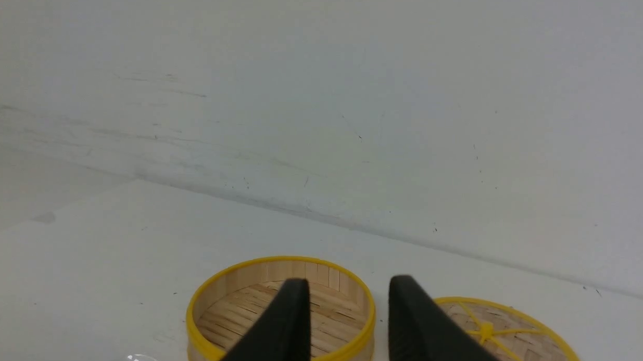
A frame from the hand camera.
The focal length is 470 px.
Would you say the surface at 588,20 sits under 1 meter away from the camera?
Yep
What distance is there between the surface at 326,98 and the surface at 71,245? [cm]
~50.8 centimeters
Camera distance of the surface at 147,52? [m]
~1.001 meters
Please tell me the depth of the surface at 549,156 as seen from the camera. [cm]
~69.4 centimeters
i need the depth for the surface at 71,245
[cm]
~82.1 centimeters
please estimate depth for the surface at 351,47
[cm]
~78.3 centimeters
